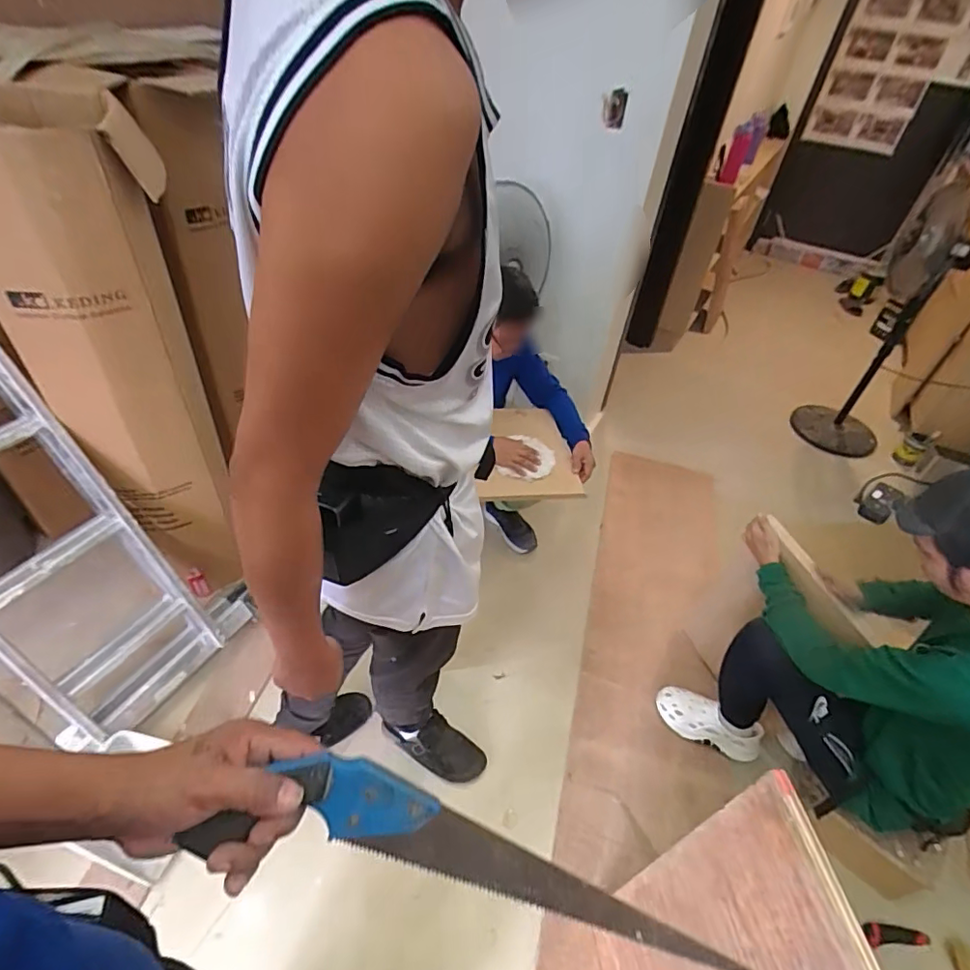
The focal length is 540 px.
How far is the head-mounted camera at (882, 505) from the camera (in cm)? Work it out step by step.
Edges: (889, 484), (865, 520)
Real span: about 8.2 cm
Span in the image = sqrt((889 - 865)^2 + (520 - 484)^2) = 43 px
Distance = focal length * real span / span in the image = 540 * 8.2 / 43 = 103.0 cm
